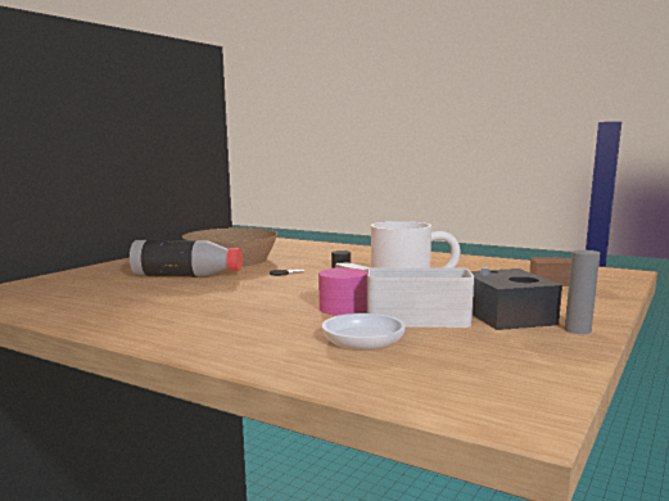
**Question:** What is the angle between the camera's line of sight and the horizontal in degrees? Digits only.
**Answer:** 10

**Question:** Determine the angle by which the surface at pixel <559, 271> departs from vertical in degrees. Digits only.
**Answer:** 0

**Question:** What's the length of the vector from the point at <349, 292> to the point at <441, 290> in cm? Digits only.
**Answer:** 9.4

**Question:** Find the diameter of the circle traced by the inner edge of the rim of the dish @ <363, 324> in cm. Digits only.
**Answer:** 6.7

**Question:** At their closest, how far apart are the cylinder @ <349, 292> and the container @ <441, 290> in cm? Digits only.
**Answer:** 0.7

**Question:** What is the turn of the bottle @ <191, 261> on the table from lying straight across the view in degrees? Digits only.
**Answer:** 6

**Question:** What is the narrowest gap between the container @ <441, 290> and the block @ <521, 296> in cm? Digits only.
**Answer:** 0.7

